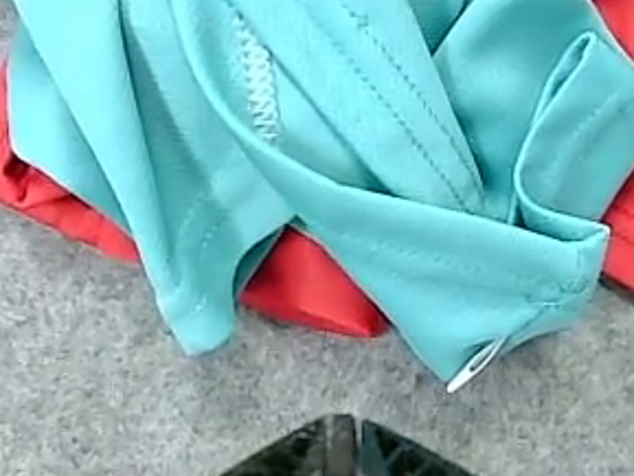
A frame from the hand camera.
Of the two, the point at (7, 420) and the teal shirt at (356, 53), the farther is the point at (7, 420).
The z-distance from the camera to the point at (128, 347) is 26.9cm.
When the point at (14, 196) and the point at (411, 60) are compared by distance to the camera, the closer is the point at (411, 60).
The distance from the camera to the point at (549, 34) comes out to 22.4cm.
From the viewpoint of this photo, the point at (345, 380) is 26.5cm away.
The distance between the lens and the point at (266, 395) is 26.6cm.
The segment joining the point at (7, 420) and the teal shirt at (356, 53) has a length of 14.0cm.
